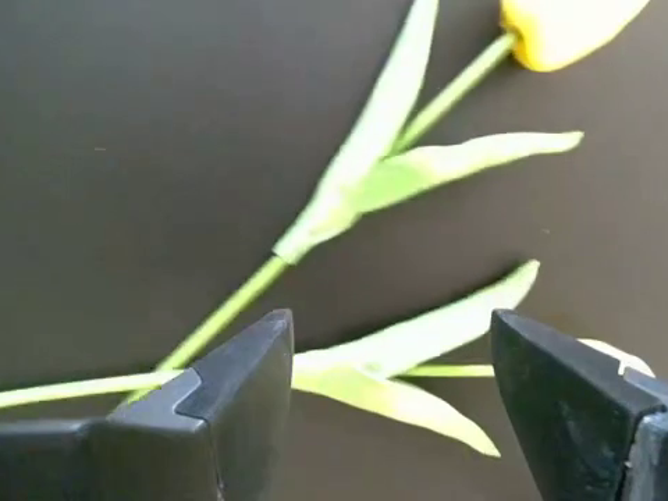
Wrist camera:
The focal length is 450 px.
If the end effector travels 0.1 meters straight along where it's pointed, does it stop short of the yellow tulip? Return a boolean.
false
To aim at the green stem located at <123, 383>, where should the TCP go, across and up or down, in m? Number only. Count right and up as positive.
(-0.095, -0.046)
In image space from the wrist cam, does the gripper go up or down toward the yellow tulip?
up
